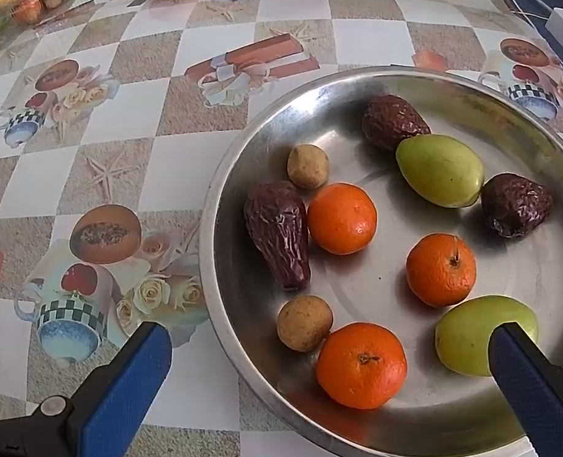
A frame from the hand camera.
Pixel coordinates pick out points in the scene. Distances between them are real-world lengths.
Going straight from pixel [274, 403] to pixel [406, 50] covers 11.0 in.
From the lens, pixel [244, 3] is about 12.8 in away.
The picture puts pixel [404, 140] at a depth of 8.2 in.
